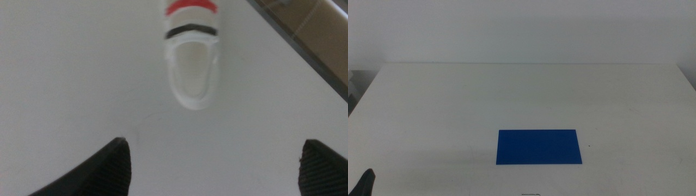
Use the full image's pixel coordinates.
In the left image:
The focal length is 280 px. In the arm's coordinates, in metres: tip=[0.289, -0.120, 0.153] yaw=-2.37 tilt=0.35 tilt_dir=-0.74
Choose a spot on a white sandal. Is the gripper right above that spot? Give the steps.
White sandal: at (191, 52)
Spot straight below the gripper: (209, 120)
Gap right in the image ≈ -0.014 m
Gap up in the image ≈ 0.056 m
Image right, in the arm's axes = (cos(yaw), sin(yaw)) = (cos(-2.37), sin(-2.37)) = (-0.717, -0.697)
Image up, in the arm's axes = (-sin(yaw), cos(yaw)) = (0.697, -0.717)
Move = gap right · image right + gap up · image up = -0.014 · (-0.717, -0.697) + 0.056 · (0.697, -0.717) = (0.049, -0.030) m
Goal = tip + move = (0.289, -0.120) + (0.049, -0.030) = (0.338, -0.150) m
Length of the move = √(0.049² + (-0.030)²) = 0.057 m
Lined up (within 0.02 m)? 0.057 ≥ 0.02, so no
